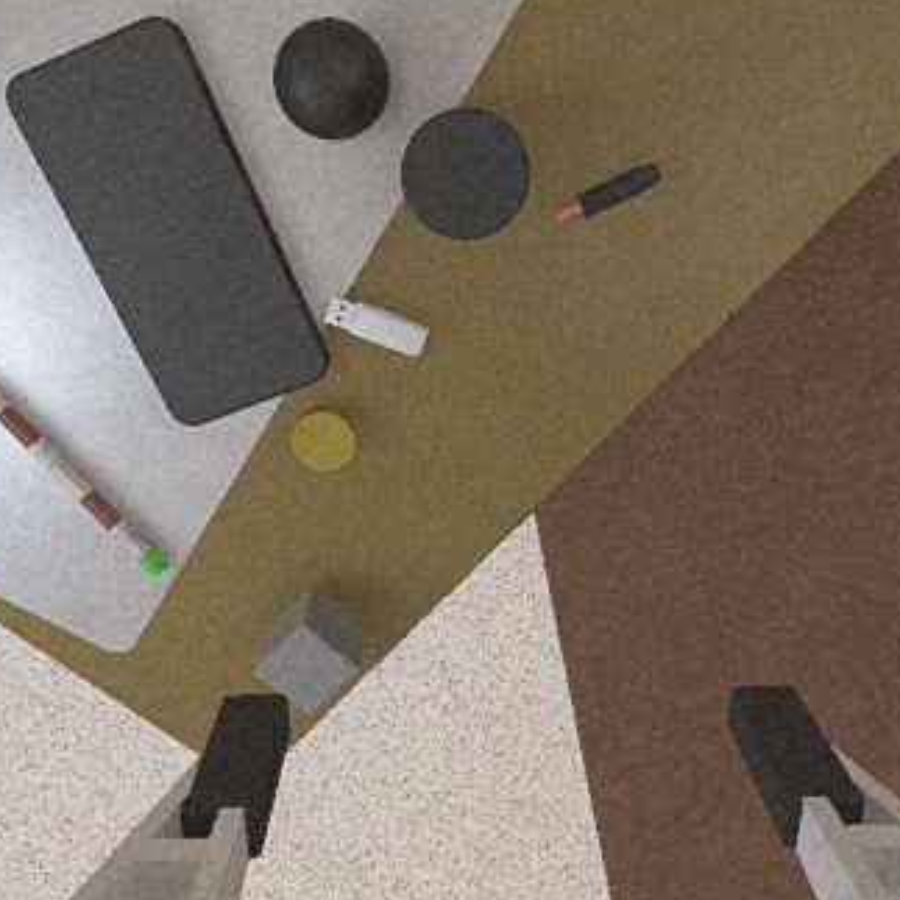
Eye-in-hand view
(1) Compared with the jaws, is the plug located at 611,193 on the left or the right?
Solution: Right for the plug located at 611,193.
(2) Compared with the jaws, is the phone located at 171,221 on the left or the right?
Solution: Left for the phone located at 171,221.
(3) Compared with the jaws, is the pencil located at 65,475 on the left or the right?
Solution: Left for the pencil located at 65,475.
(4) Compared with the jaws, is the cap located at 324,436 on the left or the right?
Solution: Left for the cap located at 324,436.
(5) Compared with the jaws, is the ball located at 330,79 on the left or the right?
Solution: Left for the ball located at 330,79.
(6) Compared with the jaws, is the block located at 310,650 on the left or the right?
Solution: Left for the block located at 310,650.
